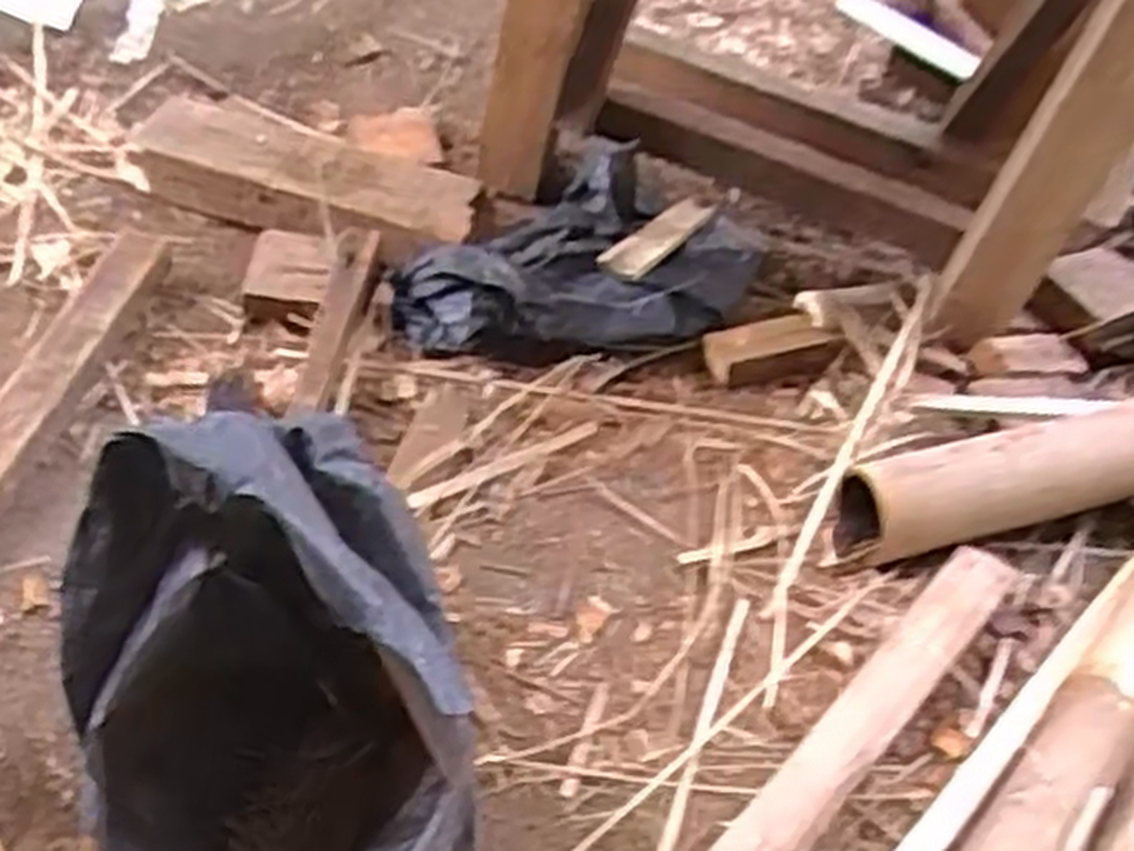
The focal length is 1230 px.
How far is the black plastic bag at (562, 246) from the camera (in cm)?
71.3
